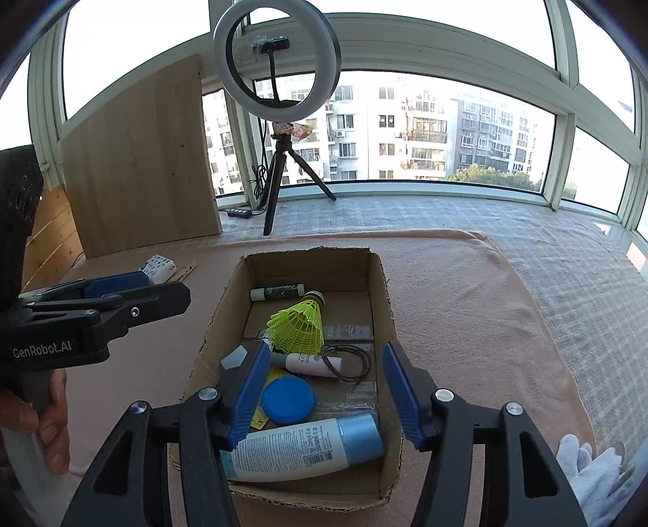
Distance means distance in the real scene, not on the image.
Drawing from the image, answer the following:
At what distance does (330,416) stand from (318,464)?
0.059 m

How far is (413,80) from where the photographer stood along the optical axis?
1.330 feet

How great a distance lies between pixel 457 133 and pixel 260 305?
1.983 ft

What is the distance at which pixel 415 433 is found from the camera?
0.065 metres

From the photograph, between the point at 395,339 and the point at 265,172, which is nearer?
the point at 395,339

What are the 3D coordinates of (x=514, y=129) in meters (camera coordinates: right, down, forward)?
(0.516, -0.414, 0.440)

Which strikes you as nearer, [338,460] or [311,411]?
[338,460]

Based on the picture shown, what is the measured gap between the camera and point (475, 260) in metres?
0.358

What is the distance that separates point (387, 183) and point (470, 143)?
0.260m

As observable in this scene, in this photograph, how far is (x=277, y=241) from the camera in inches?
17.35

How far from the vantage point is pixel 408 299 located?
0.311 meters

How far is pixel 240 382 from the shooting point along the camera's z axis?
3.22 inches

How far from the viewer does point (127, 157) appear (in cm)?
38.9

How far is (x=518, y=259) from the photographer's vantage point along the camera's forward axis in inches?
14.10

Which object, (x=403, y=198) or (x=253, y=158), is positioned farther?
(x=403, y=198)

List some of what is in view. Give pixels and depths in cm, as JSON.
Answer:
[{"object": "salmon-pink blanket", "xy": [465, 307], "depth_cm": 28.9}]

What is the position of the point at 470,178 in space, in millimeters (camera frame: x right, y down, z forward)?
(399, -282, 561)

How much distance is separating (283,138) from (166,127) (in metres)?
0.259
